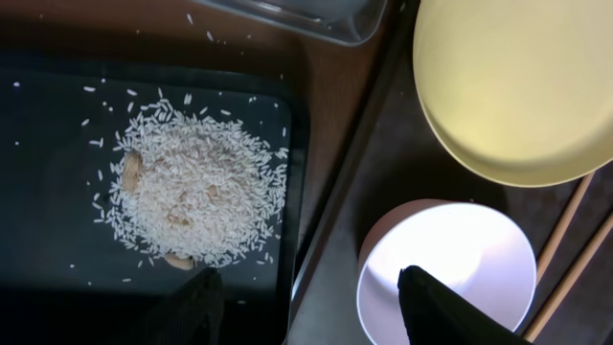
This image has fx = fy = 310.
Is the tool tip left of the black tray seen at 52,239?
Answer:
No
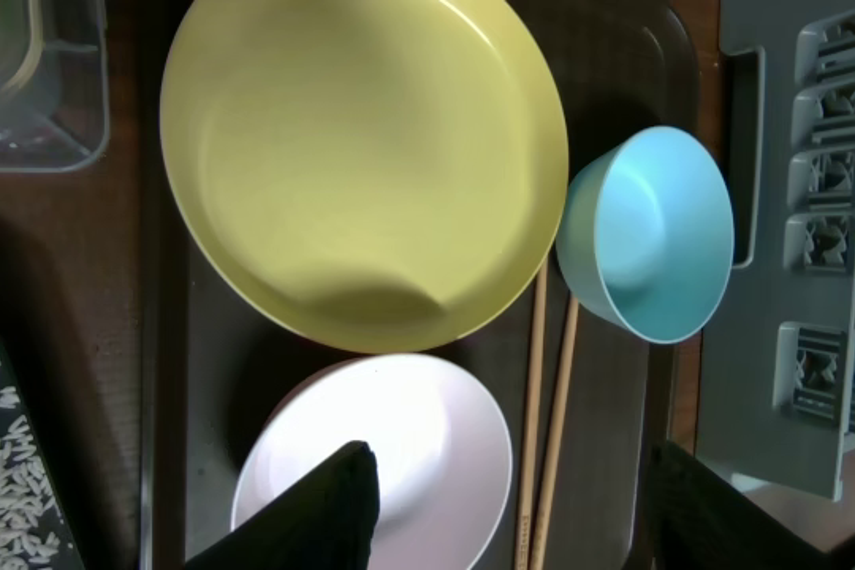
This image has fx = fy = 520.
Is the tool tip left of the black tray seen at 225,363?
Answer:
No
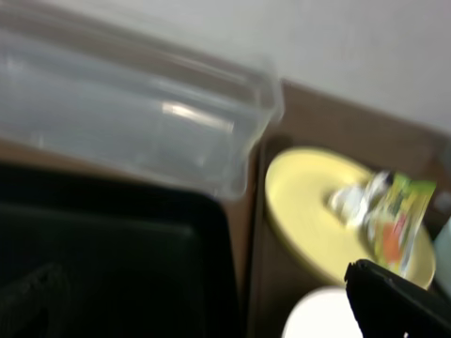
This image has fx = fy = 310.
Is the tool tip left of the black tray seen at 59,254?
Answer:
No
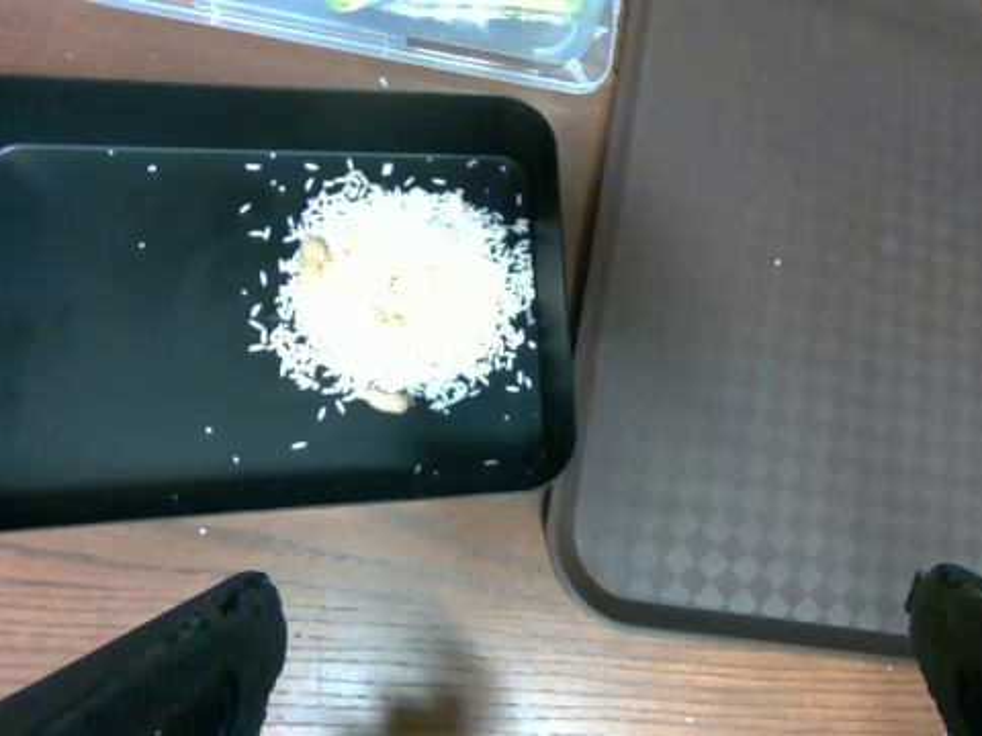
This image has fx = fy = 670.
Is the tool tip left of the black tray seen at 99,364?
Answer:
No
